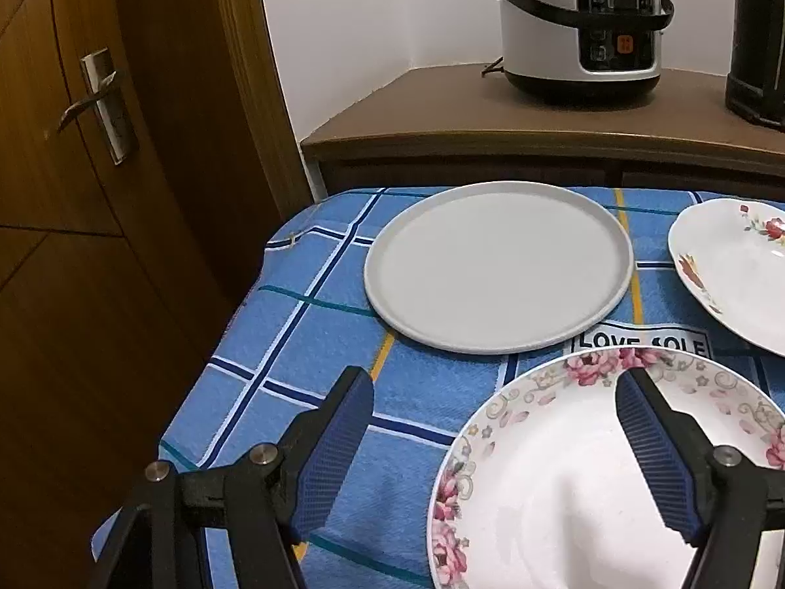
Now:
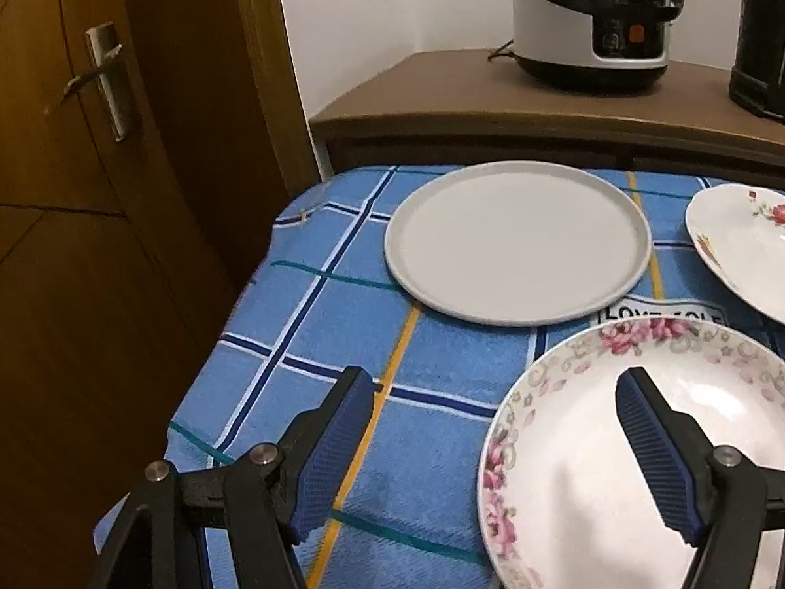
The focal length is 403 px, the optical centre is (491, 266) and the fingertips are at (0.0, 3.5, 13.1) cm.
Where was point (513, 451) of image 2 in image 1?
[470, 483]
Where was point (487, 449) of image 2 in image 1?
[440, 482]
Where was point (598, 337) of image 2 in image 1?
[563, 368]
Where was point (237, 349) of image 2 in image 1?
[222, 372]
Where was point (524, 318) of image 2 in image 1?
[497, 346]
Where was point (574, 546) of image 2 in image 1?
[526, 578]
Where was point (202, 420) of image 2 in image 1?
[188, 439]
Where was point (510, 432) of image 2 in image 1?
[466, 465]
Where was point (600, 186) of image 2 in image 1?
[583, 204]
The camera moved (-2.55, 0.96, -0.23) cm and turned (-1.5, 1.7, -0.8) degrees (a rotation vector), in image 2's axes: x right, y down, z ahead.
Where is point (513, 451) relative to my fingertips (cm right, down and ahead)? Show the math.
Match in image 1: (470, 483)
Lens distortion: too large to triangulate
Depth by eye ~ 16.5 cm
Right of the camera ~ 1.0 cm
Down from the camera ~ 8.2 cm
From the fingertips = (right, down, depth) - fingertips = (1.0, 8.2, 16.5) - (0.0, 3.5, 13.1) = (1.0, 4.7, 3.4) cm
Is that point where the fingertips would close? no
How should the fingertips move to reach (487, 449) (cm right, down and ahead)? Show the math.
Match in image 1: (440, 482)
Lens distortion: too large to triangulate
Depth by eye ~ 15.1 cm
Right of the camera ~ -0.2 cm
Down from the camera ~ 7.4 cm
From the fingertips = (right, down, depth) - fingertips = (-0.2, 7.4, 15.1) - (0.0, 3.5, 13.1) = (-0.2, 3.9, 2.0) cm
Is that point where the fingertips would close? no
